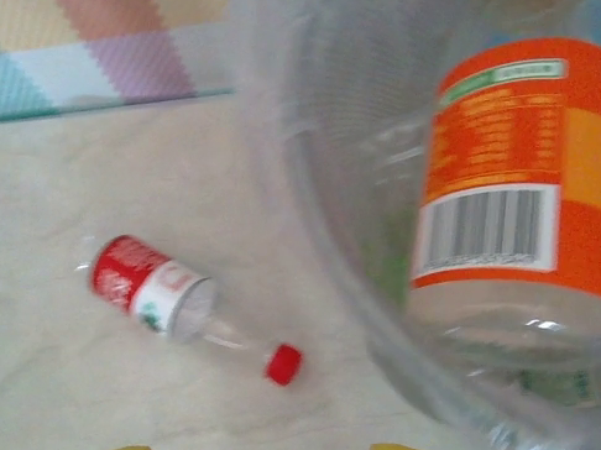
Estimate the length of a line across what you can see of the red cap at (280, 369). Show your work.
Physical span ≈ 3.1 cm
Edge pixels: (274, 382), (293, 348)
Span in the image = sqrt((293 - 274)^2 + (382 - 348)^2) = 39 px
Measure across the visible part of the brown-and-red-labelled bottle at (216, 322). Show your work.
Physical span ≈ 19.4 cm
Edge pixels: (96, 258), (300, 368)
Span in the image = sqrt((300 - 96)^2 + (368 - 258)^2) = 232 px
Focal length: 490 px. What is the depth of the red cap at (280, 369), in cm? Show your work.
Distance = focal length * physical span / span in the image = 490 * 3.1 / 39 = 38.9 cm
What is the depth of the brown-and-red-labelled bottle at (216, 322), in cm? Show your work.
Distance = focal length * physical span / span in the image = 490 * 19.4 / 232 = 41.0 cm
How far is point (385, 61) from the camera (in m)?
0.213
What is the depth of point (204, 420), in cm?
41.8
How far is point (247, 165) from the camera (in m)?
0.485
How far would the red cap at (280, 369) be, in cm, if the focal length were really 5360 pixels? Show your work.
Distance = focal length * physical span / span in the image = 5360 * 3.1 / 39 = 426.1 cm
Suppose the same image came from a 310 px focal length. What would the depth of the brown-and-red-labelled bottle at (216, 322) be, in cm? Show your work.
Distance = focal length * physical span / span in the image = 310 * 19.4 / 232 = 25.9 cm
